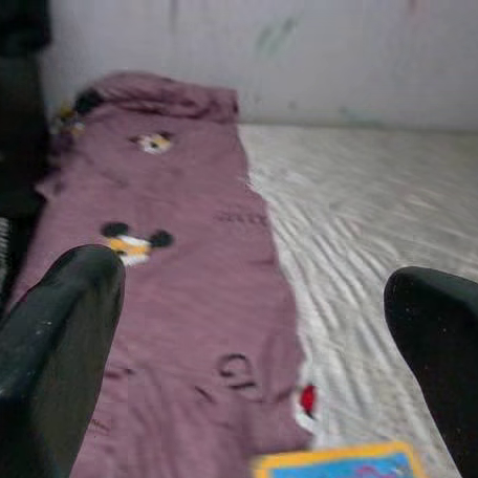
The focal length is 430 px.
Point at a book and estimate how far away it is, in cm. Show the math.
Position in the image: (376, 472)
Opposite edges: (254, 472), (424, 472)
Span in the image = 424 - 254 = 170 px
True span ≈ 17.9 cm
Distance = focal length × true span / span in the image = 430 × 17.9 / 170 = 45.3 cm
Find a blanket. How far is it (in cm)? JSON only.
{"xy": [148, 183], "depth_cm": 89.9}
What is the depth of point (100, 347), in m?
0.088
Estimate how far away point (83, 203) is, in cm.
81.8
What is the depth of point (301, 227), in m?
0.852
